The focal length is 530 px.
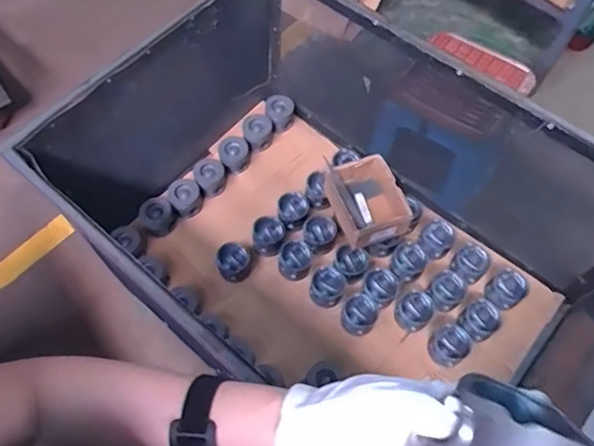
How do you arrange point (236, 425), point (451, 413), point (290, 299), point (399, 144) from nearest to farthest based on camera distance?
point (451, 413)
point (236, 425)
point (290, 299)
point (399, 144)

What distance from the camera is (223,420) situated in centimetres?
37.0

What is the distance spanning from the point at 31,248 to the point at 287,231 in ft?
2.67

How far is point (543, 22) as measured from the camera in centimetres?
208.3

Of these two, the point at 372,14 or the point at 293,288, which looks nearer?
the point at 372,14

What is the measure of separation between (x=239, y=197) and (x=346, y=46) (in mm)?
822

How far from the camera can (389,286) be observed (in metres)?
1.33

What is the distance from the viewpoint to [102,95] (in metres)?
1.11

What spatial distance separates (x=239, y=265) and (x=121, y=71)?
53.2cm

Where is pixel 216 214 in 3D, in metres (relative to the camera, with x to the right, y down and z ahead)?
(-0.221, -0.024, 1.453)

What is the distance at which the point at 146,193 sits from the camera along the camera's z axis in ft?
4.78

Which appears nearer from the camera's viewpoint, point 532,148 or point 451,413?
point 451,413

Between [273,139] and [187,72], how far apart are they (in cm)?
36.2

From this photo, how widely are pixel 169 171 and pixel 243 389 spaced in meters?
1.17

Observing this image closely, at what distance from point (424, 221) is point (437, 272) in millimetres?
137

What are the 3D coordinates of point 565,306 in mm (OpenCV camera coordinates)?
(674, 210, 1387)

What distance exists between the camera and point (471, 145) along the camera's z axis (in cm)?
144.6

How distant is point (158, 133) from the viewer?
1345 millimetres

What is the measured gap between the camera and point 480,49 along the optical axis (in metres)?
1.43

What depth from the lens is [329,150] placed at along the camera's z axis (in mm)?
1560

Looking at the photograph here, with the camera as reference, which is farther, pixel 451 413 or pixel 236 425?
pixel 236 425

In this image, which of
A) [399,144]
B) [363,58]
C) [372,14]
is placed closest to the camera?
[372,14]

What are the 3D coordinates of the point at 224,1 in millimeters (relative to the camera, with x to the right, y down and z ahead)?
(-170, -517, 1242)
